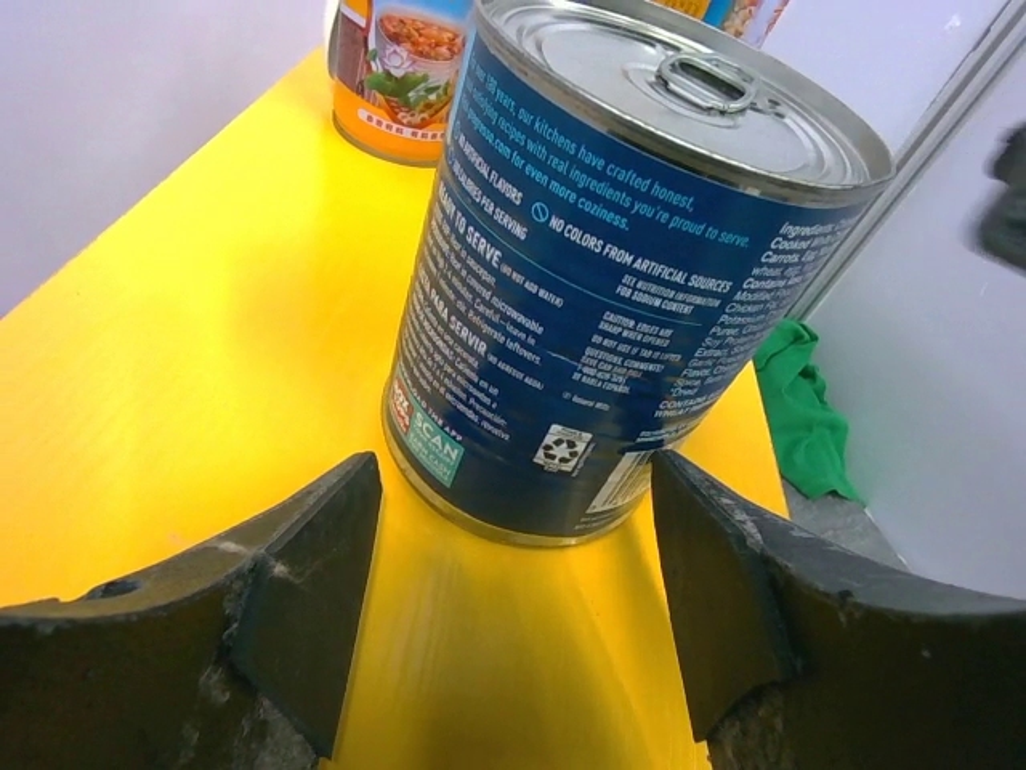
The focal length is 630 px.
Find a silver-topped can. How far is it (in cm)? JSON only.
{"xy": [646, 185], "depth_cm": 9.3}
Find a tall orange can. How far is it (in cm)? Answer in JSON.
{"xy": [393, 55], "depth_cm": 24.9}
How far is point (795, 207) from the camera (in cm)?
9.7
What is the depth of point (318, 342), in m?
0.192
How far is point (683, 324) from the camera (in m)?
0.111
